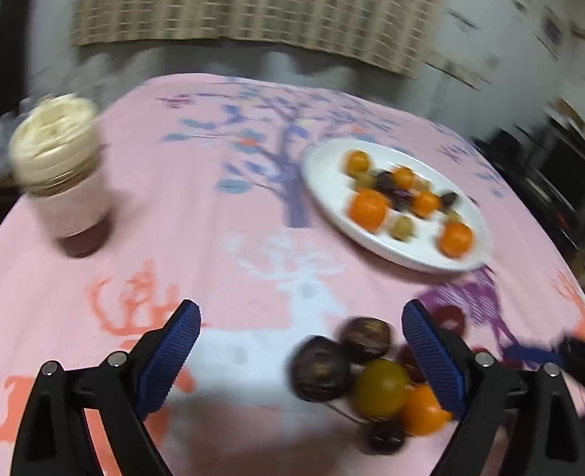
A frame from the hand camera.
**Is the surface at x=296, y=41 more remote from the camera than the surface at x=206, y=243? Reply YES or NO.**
YES

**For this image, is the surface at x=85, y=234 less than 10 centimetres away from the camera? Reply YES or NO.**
NO

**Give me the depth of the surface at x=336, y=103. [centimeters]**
around 55.3 centimetres

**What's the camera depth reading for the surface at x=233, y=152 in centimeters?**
around 34.4 centimetres

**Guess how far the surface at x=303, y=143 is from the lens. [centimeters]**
around 39.8 centimetres

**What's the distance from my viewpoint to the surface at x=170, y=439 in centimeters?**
around 11.7 centimetres

